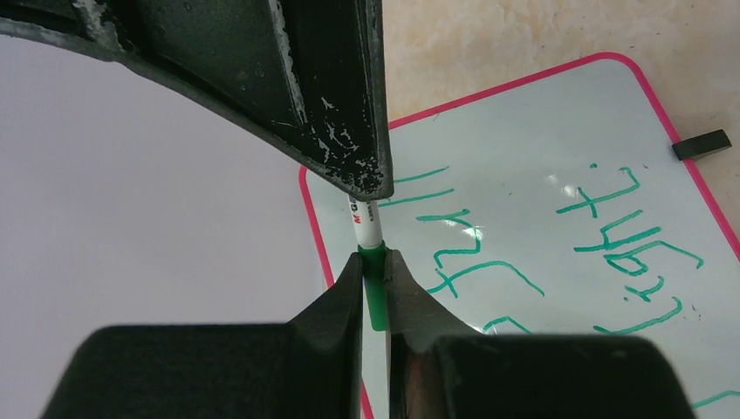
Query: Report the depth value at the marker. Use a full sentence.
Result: The distance between the lens and the marker is 133 mm.
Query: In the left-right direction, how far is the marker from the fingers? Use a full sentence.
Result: The lateral shift required before the jaws line up with the marker is 4 mm left.
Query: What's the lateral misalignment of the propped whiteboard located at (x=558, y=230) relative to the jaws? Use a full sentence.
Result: Lining my fingers up with the propped whiteboard located at (x=558, y=230) takes a sideways move of 131 mm right.
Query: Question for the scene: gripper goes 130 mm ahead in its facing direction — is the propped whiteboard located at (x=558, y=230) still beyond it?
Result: No.
